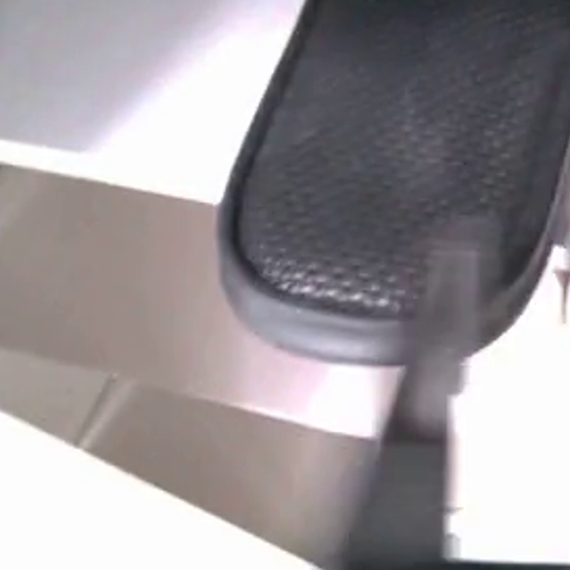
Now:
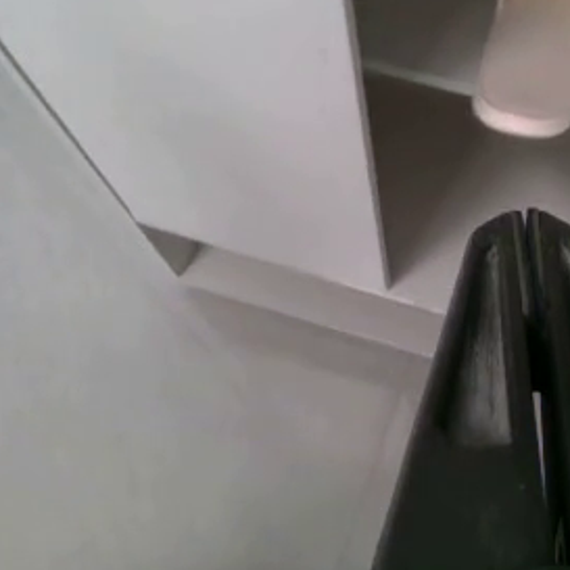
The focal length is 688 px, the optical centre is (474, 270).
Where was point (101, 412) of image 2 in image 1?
out of view
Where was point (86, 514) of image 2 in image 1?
out of view
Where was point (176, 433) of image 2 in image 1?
out of view
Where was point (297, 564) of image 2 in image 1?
out of view
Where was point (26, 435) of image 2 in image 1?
out of view
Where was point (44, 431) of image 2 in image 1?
out of view
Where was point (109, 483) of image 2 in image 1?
out of view
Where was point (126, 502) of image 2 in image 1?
out of view
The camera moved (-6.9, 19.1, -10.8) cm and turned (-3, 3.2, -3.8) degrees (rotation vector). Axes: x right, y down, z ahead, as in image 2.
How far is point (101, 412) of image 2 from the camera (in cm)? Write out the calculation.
Same point in image 1: out of view, so can't triangulate
Depth ≈ 84.2 cm
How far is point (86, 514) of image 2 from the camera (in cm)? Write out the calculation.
Same point in image 1: out of view, so can't triangulate
Depth ≈ 79.7 cm
